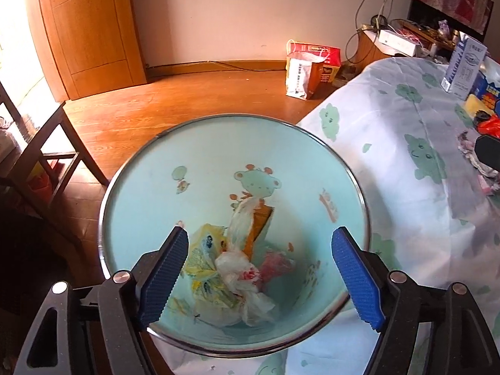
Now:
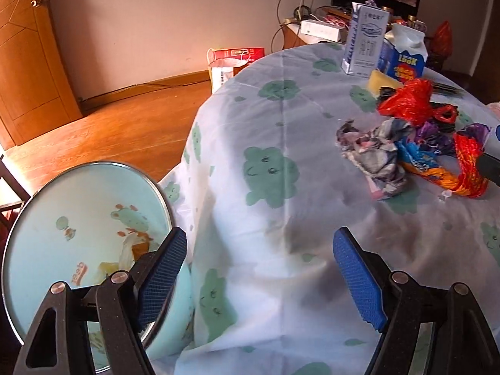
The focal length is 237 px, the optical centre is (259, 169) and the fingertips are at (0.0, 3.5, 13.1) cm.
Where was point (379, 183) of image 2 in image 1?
[488, 182]
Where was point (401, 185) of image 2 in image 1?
out of view
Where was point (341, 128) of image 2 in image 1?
[460, 136]
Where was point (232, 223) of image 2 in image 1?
[401, 192]
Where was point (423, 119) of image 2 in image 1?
out of view
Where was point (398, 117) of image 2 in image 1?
[493, 136]
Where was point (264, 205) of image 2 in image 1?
[430, 180]
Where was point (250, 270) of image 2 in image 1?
[416, 232]
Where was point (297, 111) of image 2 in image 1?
[427, 114]
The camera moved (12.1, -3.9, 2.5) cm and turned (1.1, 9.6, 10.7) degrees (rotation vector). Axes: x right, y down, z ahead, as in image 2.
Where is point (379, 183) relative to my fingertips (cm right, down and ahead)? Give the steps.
In image 1: (488, 182)
Lens distortion: too large to triangulate
Depth by eye ≈ 18.3 cm
Right of the camera ≈ 10.2 cm
Down from the camera ≈ 1.2 cm
From the fingertips = (right, down, depth) - fingertips = (10.2, 1.2, 18.3) - (0.0, 3.5, 13.1) = (10.2, -2.3, 5.2) cm
Between the fingers? no
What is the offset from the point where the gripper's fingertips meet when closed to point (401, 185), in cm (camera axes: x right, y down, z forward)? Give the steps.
In image 1: out of view, so can't triangulate
Depth by eye ≈ 17.7 cm
Right of the camera ≈ 12.2 cm
Down from the camera ≈ 1.4 cm
From the fingertips = (right, down, depth) - fingertips = (12.2, 1.4, 17.7) - (0.0, 3.5, 13.1) = (12.2, -2.1, 4.6) cm
Between the fingers? no
